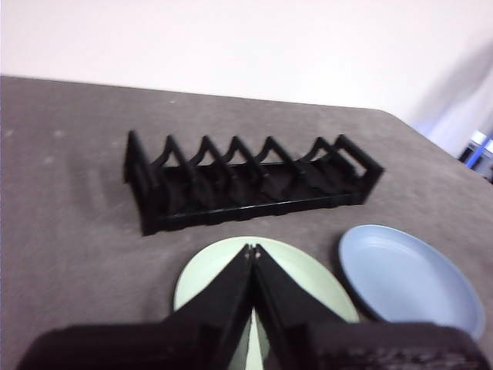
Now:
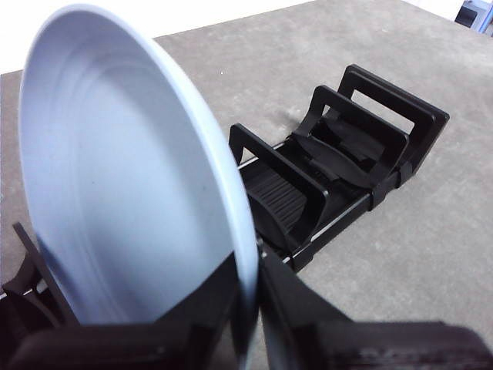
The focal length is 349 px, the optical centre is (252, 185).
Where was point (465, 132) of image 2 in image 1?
[407, 197]
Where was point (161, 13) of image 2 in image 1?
[242, 84]
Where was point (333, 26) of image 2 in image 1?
[349, 123]
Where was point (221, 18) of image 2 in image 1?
[277, 98]
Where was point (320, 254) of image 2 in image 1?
[293, 214]
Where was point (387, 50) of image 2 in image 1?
[379, 145]
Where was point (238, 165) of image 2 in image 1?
[263, 161]
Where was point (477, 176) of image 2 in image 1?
[402, 217]
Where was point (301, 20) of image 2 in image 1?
[329, 114]
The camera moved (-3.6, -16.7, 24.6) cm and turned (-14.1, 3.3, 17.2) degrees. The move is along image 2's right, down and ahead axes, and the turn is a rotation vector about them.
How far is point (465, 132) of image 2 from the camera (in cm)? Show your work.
In image 1: (407, 197)
Lens distortion: small
Without the rotation = (407, 197) rotated by (14.1, -3.3, -17.2) degrees = (373, 67)
Disparity in x = 373 - 465 = -92 px
Pixels from centre = 373 - 252 = 121 px
Depth = (focal length × move right - pixels from centre × move ahead) / disparity = (349 × (-3.6) - 121 × 24.6) / (-92) = (-1256.4 - 2976.6) / (-92) = -4233 / (-92) = 46.0 cm
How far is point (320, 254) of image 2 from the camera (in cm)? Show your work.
In image 1: (293, 214)
Lens distortion: small
Without the rotation = (293, 214) rotated by (14.1, -3.3, -17.2) degrees = (267, 118)
Disparity in y = 118 - 254 = -136 px
Pixels from centre = 118 - 185 = -67 px
Depth = (focal length × move down - pixels from centre × move ahead) / disparity = (349 × (-16.7) - (-67) × 24.6) / (-136) = (-5828.3 - (-1648.2)) / (-136) = -4180.1 / (-136) = 30.7 cm
